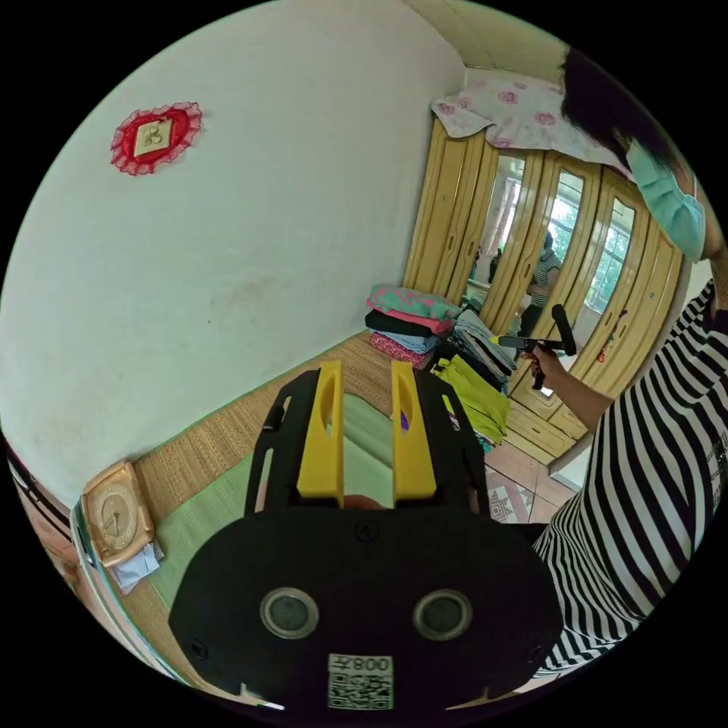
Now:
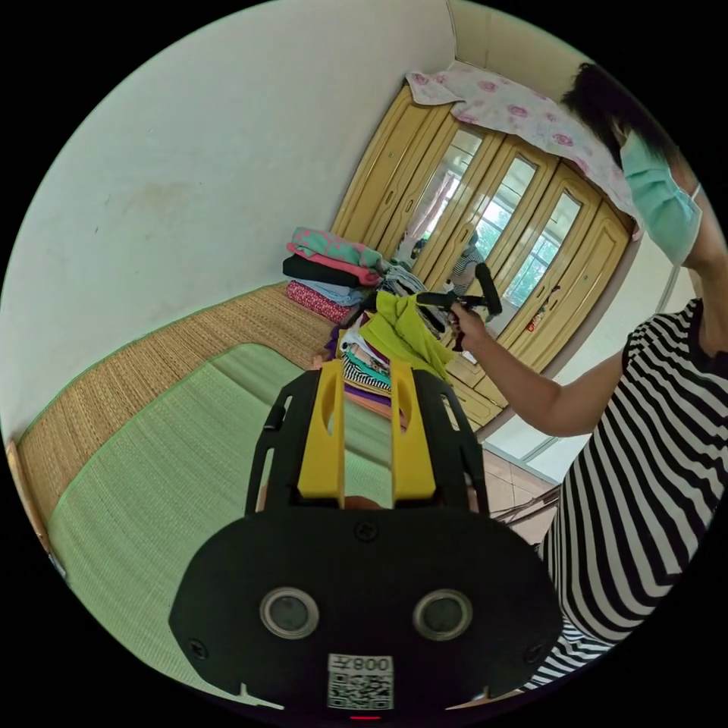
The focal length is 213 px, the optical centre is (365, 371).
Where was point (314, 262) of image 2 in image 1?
[391, 316]
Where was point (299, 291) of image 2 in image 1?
[381, 341]
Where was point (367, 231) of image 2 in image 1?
[435, 280]
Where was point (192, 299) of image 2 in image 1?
[294, 357]
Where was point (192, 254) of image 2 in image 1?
[290, 326]
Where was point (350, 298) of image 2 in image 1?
[425, 346]
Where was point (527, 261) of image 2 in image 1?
[592, 286]
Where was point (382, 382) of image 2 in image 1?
hidden
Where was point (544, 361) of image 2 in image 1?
[618, 389]
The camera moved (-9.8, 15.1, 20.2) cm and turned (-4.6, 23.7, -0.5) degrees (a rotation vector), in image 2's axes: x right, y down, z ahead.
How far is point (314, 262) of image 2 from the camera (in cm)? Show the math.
Match in image 1: (391, 316)
Lens distortion: too large to triangulate
Depth by eye ≈ 110.0 cm
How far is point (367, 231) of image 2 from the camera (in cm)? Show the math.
Match in image 1: (435, 280)
Lens distortion: too large to triangulate
Depth by eye ≈ 136.4 cm
